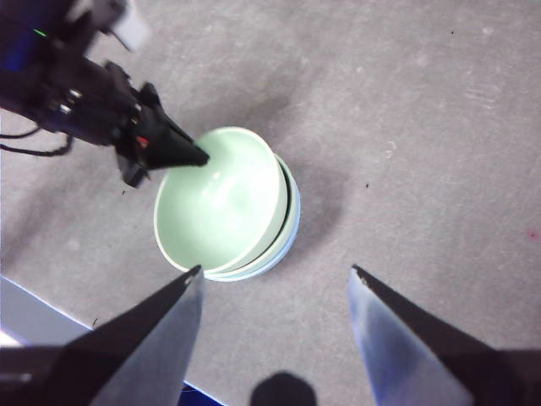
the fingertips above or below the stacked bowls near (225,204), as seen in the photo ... below
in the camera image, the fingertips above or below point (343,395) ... above
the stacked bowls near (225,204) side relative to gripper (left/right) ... left
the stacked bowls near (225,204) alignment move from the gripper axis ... left 2.2 inches / down 3.0 inches
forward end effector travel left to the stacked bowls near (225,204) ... 10.6 inches
